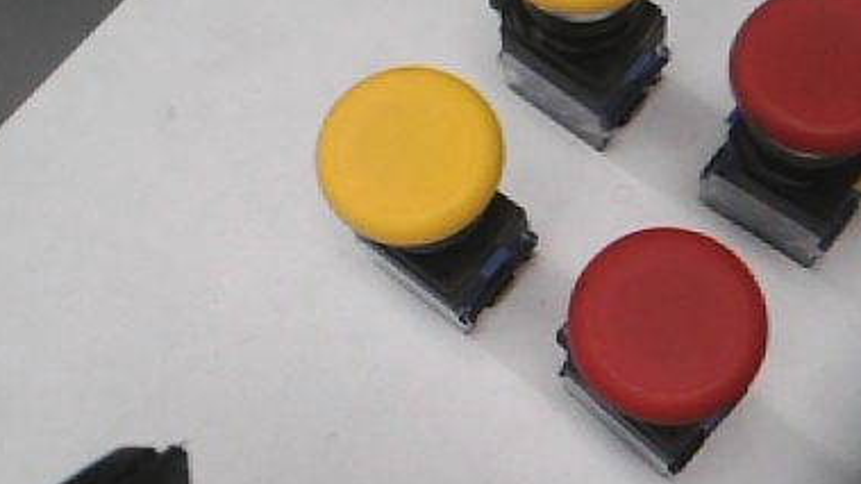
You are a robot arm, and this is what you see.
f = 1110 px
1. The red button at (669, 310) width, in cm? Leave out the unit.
3.7
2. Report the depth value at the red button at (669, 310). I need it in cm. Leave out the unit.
21.2
